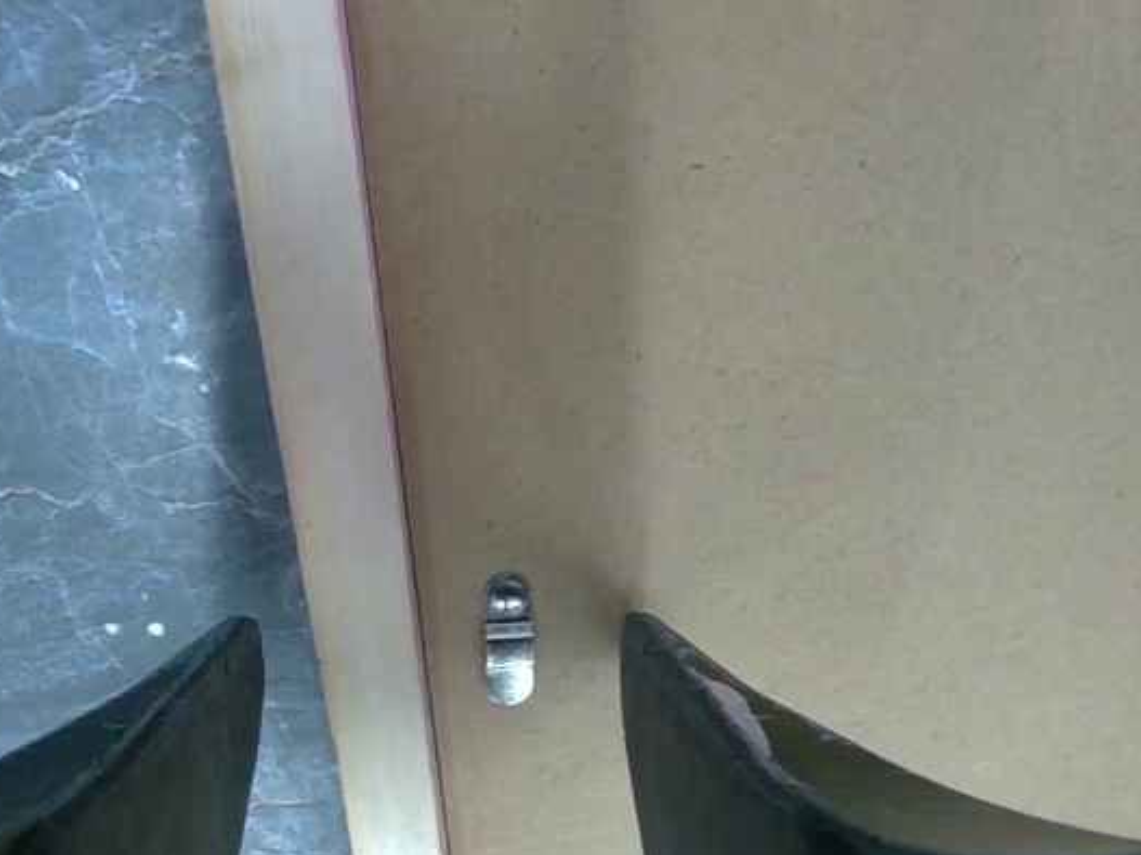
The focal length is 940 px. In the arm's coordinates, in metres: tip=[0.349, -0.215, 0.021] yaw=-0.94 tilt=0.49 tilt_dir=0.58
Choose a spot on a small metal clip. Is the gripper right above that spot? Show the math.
Small metal clip: pixel (507, 589)
Where the gripper would land: (437, 617)
Error right in the image: about 0.012 m
Error up in the image: about 0.008 m
Image right, in the arm's axes = (cos(yaw), sin(yaw)) = (cos(-0.94), sin(-0.94)) = (0.590, -0.808)
Image up, in the arm's axes = (-sin(yaw), cos(yaw)) = (0.808, 0.590)
Move = error right * image right + error up * image up = 0.012 * (0.590, -0.808) + 0.008 * (0.808, 0.590) = (0.014, -0.005) m
Target = tip + move = (0.349, -0.215) + (0.014, -0.005) = (0.363, -0.220) m
Distance to move = sqrt(0.014^2 + (-0.005)^2) = 0.015 m
Lined up (within 0.02 m)? 0.015 < 0.02, so yes
